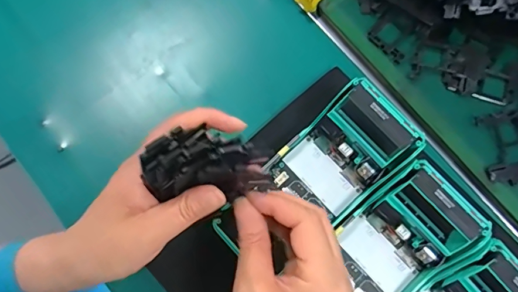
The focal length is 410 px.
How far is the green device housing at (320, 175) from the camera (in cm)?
33.3
